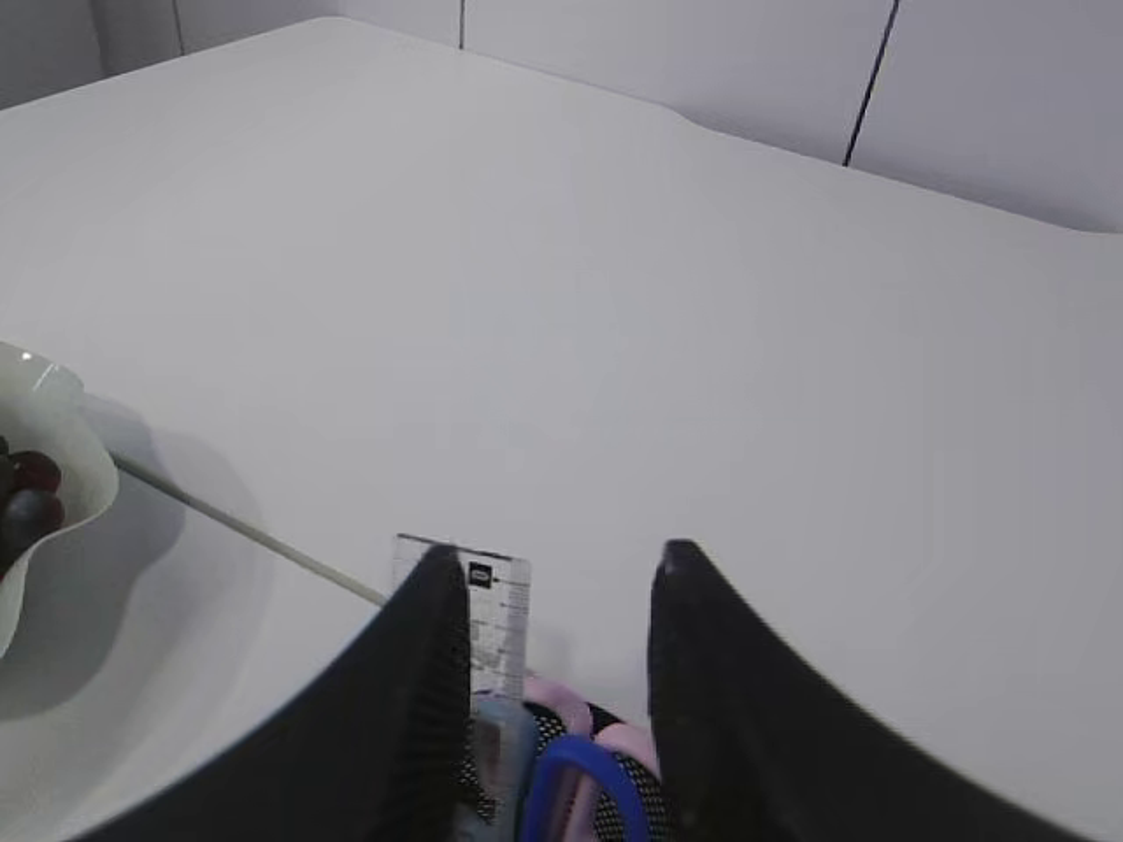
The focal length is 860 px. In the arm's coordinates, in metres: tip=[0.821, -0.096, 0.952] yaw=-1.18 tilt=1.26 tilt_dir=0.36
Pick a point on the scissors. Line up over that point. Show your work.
Scissors: pixel (572, 779)
Going straight down, the gripper lands at: (514, 815)
Gap right in the picture ≈ 0.011 m
Gap up in the picture ≈ 0.005 m
Picture right, in the arm's axes = (cos(yaw), sin(yaw)) = (cos(-1.18), sin(-1.18)) = (0.381, -0.925)
Picture up, in the arm's axes = (-sin(yaw), cos(yaw)) = (0.925, 0.381)
Move = gap right · picture right + gap up · picture up = 0.011 · (0.381, -0.925) + 0.005 · (0.925, 0.381) = (0.009, -0.008) m
Target = tip + move = (0.821, -0.096) + (0.009, -0.008) = (0.830, -0.104) m
Distance to move = √(0.009² + (-0.008)²) = 0.012 m
Already lined up (within 0.02 m)? 0.012 < 0.02, so yes
